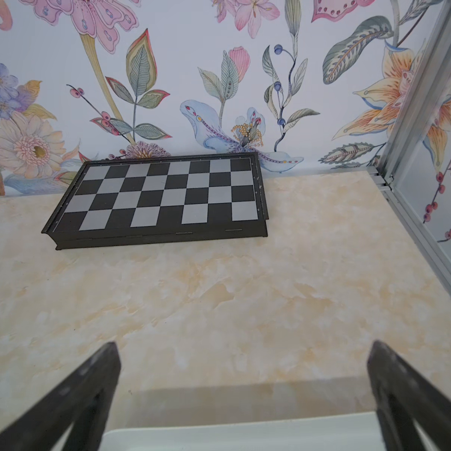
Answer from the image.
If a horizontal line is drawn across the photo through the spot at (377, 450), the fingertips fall above it.
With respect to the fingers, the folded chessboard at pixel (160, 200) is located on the left.
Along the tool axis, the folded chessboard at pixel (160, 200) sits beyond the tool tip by 12 in.
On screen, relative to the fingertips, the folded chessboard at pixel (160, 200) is higher.
